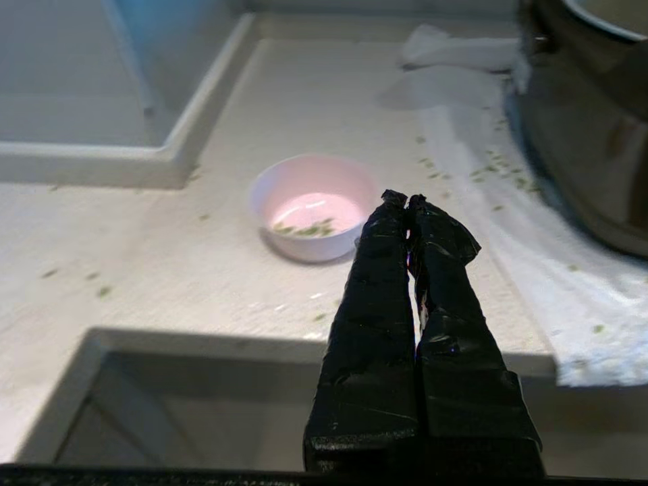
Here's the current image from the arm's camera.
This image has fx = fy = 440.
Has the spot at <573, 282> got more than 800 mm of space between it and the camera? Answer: no
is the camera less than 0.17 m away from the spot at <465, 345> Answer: yes
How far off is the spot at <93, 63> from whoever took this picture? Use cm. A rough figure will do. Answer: In this image, the depth of the spot at <93, 63> is roughly 43 cm.
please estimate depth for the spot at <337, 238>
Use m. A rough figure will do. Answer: In camera coordinates, the spot at <337, 238> has a depth of 0.39 m.
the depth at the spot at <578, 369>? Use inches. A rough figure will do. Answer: In camera coordinates, the spot at <578, 369> has a depth of 13 in.
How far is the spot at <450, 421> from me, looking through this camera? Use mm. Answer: The camera is separated from the spot at <450, 421> by 68 mm.
